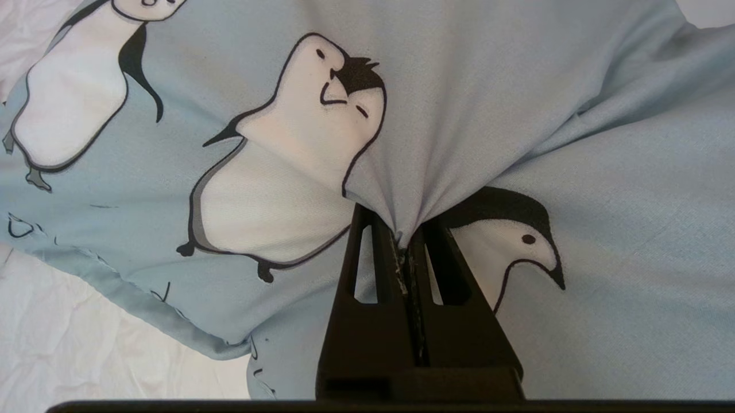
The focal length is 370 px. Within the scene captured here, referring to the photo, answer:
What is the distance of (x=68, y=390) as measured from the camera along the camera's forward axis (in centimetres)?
86.3

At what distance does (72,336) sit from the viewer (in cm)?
87.8

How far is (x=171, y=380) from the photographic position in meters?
0.71

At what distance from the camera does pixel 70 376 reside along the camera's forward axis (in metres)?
0.86

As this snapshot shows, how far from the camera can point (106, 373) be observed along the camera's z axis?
805mm

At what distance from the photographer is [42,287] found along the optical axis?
961 mm

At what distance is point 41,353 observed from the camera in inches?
36.62

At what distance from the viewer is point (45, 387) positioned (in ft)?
2.97
